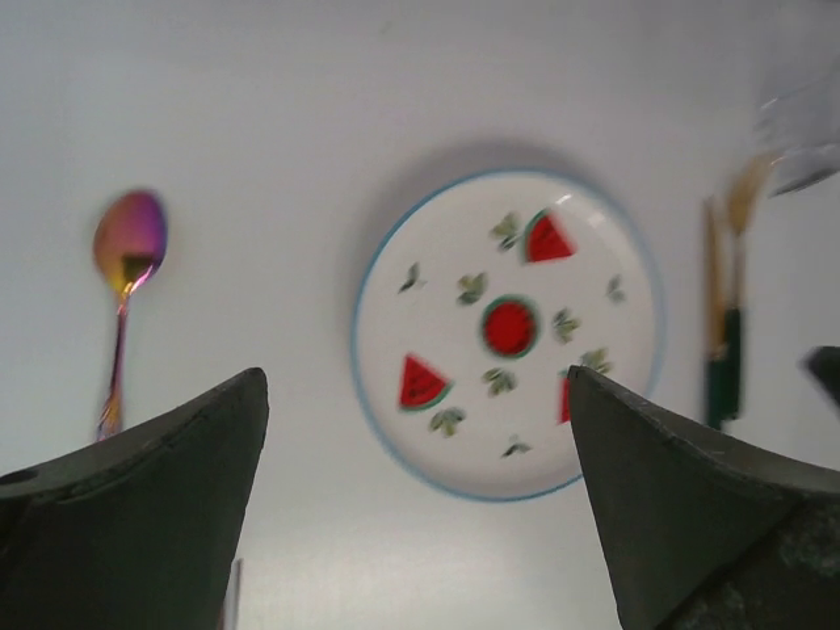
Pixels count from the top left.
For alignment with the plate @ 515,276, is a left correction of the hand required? nope
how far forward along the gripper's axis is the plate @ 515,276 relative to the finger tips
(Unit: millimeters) 145 mm more.
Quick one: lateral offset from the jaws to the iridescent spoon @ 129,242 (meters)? 0.149 m left to line up with the iridescent spoon @ 129,242.
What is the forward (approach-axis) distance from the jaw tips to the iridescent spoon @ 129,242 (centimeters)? I'd say 11.6 cm.
